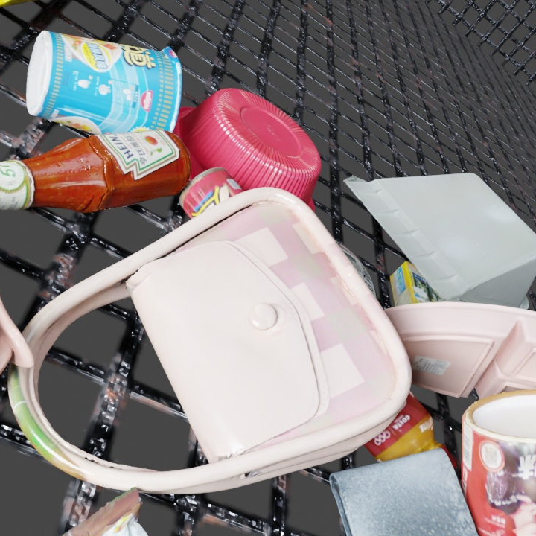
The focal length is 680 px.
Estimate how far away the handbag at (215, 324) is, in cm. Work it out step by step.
Opposite edges: (44, 458), (362, 277)
Physical size ≈ 23.7 cm
Size in pixels = √((362 - 44)² + (458 - 277)²) = 366 px
Distance from the camera = focal length × physical size / size in pixels = 680 × 23.7 / 366 = 44.0 cm
